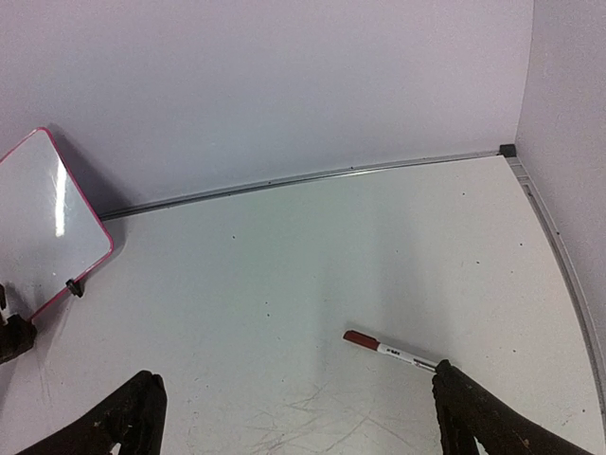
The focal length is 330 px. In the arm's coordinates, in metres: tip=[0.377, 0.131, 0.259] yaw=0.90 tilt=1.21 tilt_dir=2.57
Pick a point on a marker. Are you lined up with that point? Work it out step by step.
Marker: pixel (354, 336)
Going straight down, the gripper lands at: (365, 441)
Offset right in the picture: about 0.000 m
Offset up in the picture: about 0.120 m
Picture right, in the arm's axes = (cos(yaw), sin(yaw)) = (cos(0.90), sin(0.90)) = (0.622, 0.783)
Picture up, in the arm's axes = (-sin(yaw), cos(yaw)) = (-0.783, 0.622)
Move = offset right * picture right + offset up * picture up = 0.000 * (0.622, 0.783) + 0.120 * (-0.783, 0.622) = (-0.094, 0.075) m
New position = tip + move = (0.377, 0.131) + (-0.094, 0.075) = (0.283, 0.206) m
Distance to move = sqrt((-0.094)^2 + 0.075^2) = 0.120 m
Lined up (within 0.02 m)? 0.120 >= 0.02, so no
